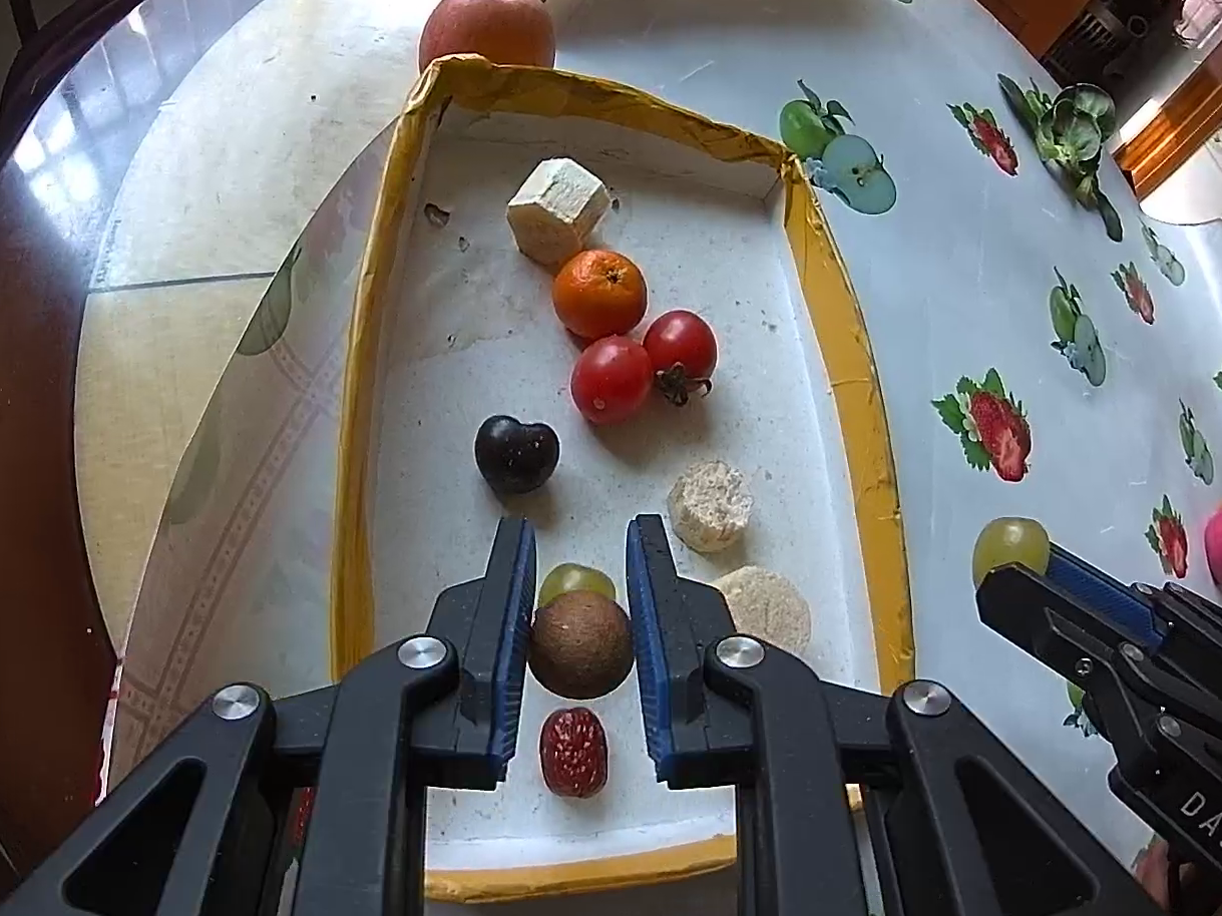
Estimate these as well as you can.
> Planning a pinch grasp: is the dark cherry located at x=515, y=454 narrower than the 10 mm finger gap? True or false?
false
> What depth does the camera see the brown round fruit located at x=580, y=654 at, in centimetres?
10 cm
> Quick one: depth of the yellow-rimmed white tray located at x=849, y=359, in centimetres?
24 cm
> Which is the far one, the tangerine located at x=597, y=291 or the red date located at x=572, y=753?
the tangerine
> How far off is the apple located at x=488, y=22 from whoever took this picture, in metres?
0.24 m
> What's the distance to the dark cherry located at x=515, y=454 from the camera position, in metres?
0.19 m
